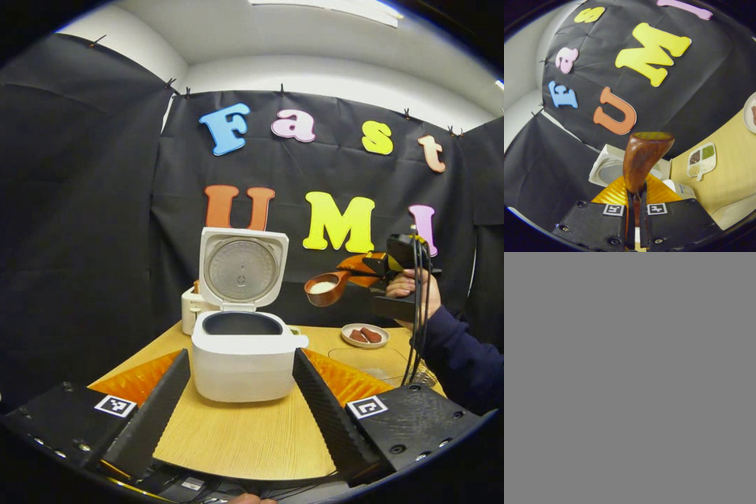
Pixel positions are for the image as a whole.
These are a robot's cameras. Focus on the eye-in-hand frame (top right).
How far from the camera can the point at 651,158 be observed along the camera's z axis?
0.075 metres

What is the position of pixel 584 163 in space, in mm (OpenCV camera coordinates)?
(-383, 355, 826)

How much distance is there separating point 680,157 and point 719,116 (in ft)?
1.189

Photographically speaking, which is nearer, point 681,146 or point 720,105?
point 720,105

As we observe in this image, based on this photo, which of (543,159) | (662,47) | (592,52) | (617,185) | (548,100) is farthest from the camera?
(548,100)

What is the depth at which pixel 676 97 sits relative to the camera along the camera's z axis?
0.489 meters

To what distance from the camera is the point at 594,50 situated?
0.481 meters

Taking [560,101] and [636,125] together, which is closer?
[636,125]

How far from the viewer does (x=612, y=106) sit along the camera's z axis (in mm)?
663

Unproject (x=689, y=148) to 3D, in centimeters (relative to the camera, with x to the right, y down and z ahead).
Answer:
(36.4, 15.6, 61.1)

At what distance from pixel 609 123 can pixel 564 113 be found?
1.610ft

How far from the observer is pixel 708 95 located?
1.340ft

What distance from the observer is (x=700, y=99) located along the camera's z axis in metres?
0.435

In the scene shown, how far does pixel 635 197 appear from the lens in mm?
85

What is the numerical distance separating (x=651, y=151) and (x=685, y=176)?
1.757 ft

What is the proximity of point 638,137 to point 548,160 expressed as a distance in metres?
1.051

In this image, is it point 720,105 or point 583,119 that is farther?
point 583,119

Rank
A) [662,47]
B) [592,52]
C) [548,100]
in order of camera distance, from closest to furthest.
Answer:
[662,47] → [592,52] → [548,100]

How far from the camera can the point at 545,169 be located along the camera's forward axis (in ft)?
2.274

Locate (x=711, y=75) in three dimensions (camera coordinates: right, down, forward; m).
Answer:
(0.358, -0.255, 0.346)

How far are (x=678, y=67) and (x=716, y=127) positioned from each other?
40.3 cm

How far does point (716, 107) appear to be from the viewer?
0.414 meters

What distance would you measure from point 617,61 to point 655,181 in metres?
0.602
